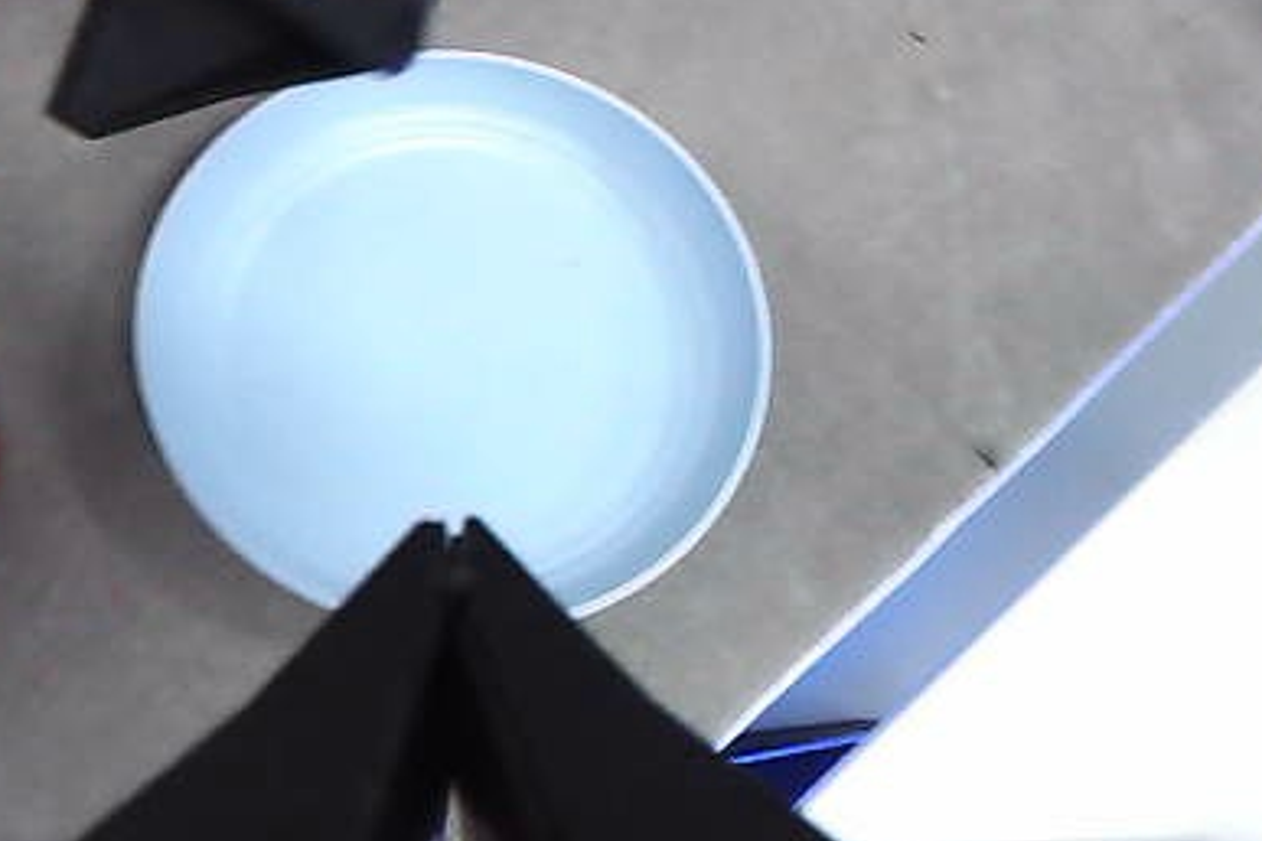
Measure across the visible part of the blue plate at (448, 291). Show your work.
Physical size ≈ 19.8 cm
Edge pixels: (135, 322), (767, 338)
Size in pixels = √((767 − 135)² + (338 − 322)²) = 632 px
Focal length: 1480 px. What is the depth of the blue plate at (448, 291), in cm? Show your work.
Distance = focal length × physical size ÷ size in pixels = 1480 × 19.8 ÷ 632 = 46.4 cm
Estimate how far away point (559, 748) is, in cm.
8.9
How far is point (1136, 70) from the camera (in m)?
0.55
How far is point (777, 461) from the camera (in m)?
0.47
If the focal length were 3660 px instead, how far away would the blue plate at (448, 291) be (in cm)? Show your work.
Distance = focal length × physical size ÷ size in pixels = 3660 × 19.8 ÷ 632 = 114.7 cm
